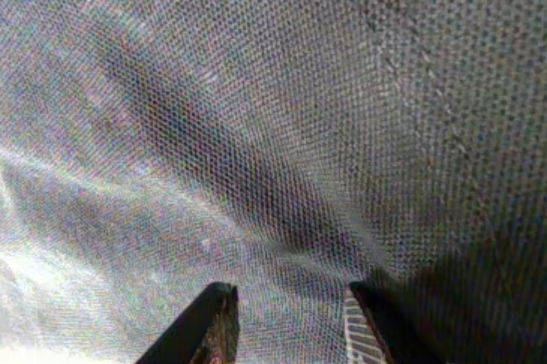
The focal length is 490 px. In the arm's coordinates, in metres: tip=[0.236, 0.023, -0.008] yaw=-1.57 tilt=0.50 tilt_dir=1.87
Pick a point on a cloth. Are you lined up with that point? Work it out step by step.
Cloth: pixel (279, 77)
Spot straight below the gripper: (302, 290)
Offset right in the image ≈ -0.003 m
Offset up in the image ≈ 0.048 m
Image right, in the arm's axes = (cos(yaw), sin(yaw)) = (cos(-1.57), sin(-1.57)) = (0.001, -1.000)
Image up, in the arm's axes = (-sin(yaw), cos(yaw)) = (1.000, 0.001)
Move = offset right × image right + offset up × image up = -0.003 × (0.001, -1.000) + 0.048 × (1.000, 0.001) = (0.048, 0.003) m
Goal = tip + move = (0.236, 0.023) + (0.048, 0.003) = (0.284, 0.026) m
Length of the move = √(0.048² + 0.003²) = 0.048 m
Lined up (within 0.02 m)? 0.048 ≥ 0.02, so no
